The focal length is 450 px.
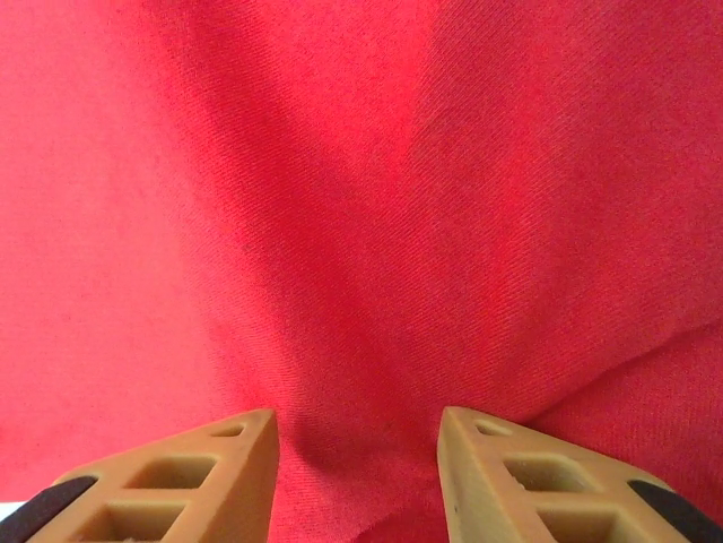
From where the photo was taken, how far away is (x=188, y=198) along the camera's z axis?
0.323 ft

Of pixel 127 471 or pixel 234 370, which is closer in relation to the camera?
pixel 127 471

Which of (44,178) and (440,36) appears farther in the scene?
(44,178)

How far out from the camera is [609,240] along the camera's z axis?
0.262ft

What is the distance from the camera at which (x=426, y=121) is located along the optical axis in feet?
0.271

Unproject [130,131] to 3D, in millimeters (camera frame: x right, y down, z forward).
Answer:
(-53, -32, 103)

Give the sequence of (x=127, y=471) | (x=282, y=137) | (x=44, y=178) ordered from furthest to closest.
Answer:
(x=44, y=178), (x=282, y=137), (x=127, y=471)

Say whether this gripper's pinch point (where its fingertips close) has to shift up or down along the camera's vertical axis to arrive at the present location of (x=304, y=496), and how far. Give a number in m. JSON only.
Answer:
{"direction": "down", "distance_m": 0.023}

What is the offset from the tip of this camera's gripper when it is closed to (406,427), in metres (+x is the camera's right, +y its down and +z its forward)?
(0.010, 0.003, 0.011)

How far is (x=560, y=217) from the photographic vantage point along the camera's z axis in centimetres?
7.9

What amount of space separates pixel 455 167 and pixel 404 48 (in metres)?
0.024

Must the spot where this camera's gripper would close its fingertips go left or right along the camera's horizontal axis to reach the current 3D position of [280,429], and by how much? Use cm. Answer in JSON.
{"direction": "left", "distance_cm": 2.0}

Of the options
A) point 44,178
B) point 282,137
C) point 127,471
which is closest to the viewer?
point 127,471

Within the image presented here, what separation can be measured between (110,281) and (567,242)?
0.118 metres

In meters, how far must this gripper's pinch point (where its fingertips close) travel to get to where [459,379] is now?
0.023

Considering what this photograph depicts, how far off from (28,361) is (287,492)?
96 millimetres

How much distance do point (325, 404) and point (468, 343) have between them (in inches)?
1.40

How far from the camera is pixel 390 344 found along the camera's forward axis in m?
0.100

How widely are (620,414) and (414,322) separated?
0.144 feet

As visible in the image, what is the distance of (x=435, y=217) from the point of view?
0.285 ft

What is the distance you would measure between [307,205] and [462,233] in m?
0.033

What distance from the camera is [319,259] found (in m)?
0.098

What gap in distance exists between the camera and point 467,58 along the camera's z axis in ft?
0.252

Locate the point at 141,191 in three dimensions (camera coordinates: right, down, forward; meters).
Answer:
(-0.054, -0.019, 0.109)

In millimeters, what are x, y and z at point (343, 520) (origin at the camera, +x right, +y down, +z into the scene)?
(-4, 66, 115)

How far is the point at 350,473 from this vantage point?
0.110 meters
